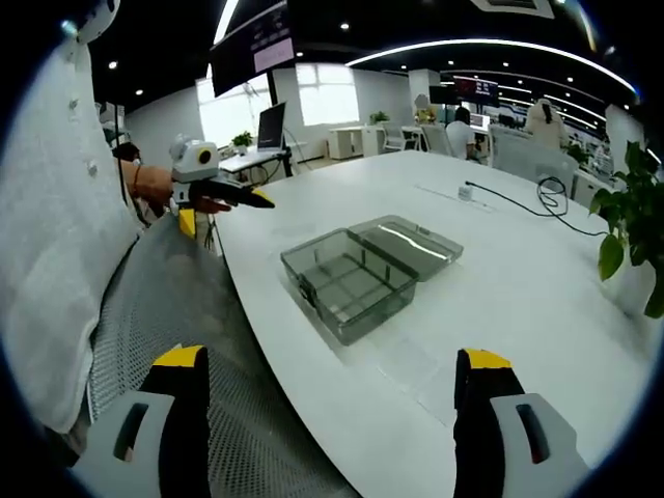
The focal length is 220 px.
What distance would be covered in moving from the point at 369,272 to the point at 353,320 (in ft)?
0.443

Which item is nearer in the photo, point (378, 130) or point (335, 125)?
point (378, 130)

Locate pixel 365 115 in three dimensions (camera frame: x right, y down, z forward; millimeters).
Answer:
(894, -3780, 5125)

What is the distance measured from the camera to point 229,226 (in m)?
0.560

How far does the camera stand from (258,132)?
1.066 metres

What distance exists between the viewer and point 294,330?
260 mm

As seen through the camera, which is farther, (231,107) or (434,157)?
(231,107)

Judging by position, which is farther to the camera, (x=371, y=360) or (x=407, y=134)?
(x=407, y=134)

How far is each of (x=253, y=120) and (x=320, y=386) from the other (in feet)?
17.169

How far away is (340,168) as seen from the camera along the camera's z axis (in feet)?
3.037

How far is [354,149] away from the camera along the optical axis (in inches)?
191.94

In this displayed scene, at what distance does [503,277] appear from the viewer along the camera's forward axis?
10.77 inches

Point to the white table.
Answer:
(540, 279)

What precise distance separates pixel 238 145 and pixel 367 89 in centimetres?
421.7

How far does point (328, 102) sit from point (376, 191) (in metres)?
5.370

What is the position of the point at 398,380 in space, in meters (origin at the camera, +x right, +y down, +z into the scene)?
(0.067, 0.129, 0.189)

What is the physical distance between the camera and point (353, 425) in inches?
6.11

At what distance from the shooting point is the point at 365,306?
27.7 cm
